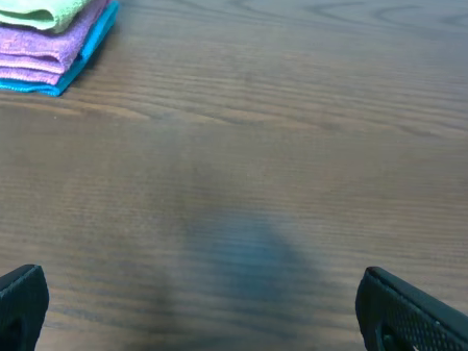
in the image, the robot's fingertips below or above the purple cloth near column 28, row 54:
Below
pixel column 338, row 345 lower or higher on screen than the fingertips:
Lower
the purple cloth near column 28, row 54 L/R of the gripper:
Left
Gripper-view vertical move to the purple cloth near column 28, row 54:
Up
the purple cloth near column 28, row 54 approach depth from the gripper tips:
9.5 inches
